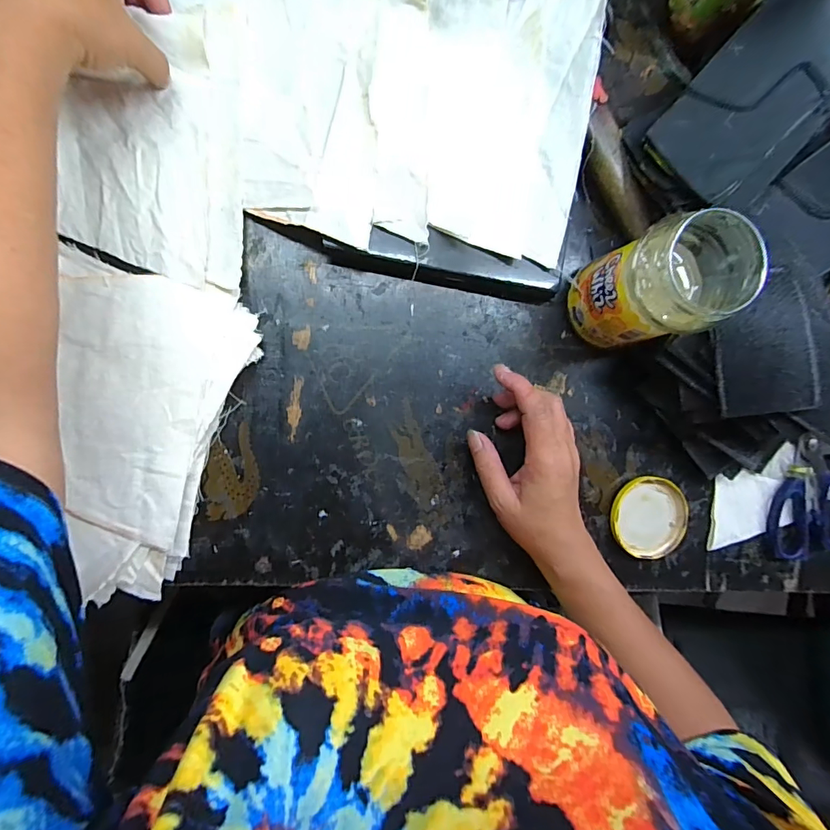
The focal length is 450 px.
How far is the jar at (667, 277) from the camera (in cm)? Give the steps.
Edges: (576, 332), (760, 234)
Physical size ≈ 15.8 cm
Size in the image = √((760 - 576)² + (332 - 234)²) = 208 px
Depth = focal length × physical size / size in the image = 450 × 15.8 / 208 = 34.2 cm
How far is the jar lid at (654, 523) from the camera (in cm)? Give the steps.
Edges: (649, 476), (649, 560)
Physical size ≈ 7.7 cm
Size in the image = 560 - 476 = 84 px
Depth = focal length × physical size / size in the image = 450 × 7.7 / 84 = 41.2 cm
